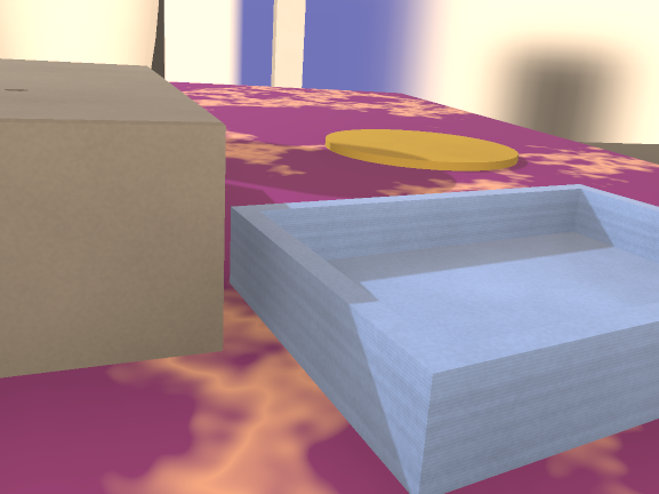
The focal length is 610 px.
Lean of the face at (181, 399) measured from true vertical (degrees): 90 deg
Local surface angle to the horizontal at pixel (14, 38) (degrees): 80 deg
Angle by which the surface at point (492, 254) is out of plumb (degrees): 90 deg
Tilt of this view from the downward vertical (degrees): 71 deg
